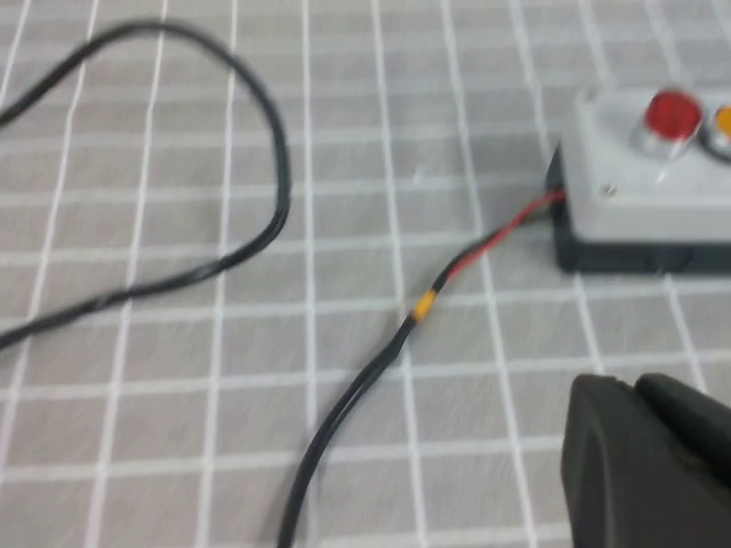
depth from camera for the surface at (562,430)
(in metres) 0.332 m
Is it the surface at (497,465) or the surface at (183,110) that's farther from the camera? the surface at (183,110)
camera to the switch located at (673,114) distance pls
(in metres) 0.319 m
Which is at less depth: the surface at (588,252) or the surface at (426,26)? the surface at (588,252)
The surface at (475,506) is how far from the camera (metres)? 0.313 m
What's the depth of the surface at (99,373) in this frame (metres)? 0.350 m
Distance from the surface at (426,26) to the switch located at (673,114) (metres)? 0.216 m
